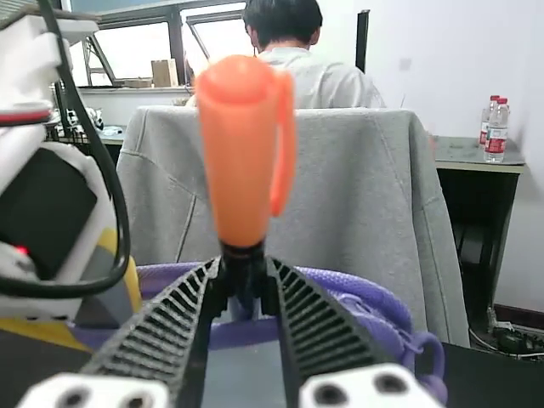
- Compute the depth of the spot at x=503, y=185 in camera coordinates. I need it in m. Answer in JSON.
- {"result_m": 1.51}
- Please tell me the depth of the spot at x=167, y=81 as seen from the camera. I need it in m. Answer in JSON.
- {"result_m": 2.45}
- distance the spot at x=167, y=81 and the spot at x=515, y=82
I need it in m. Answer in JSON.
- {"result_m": 1.88}
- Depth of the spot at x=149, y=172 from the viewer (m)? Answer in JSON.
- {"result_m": 0.64}
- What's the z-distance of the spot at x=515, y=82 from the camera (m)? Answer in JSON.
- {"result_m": 1.49}
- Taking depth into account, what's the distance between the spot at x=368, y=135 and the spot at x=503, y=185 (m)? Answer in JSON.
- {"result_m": 1.25}
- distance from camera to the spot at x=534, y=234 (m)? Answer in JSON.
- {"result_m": 1.48}
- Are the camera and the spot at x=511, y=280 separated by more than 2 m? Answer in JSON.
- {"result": false}
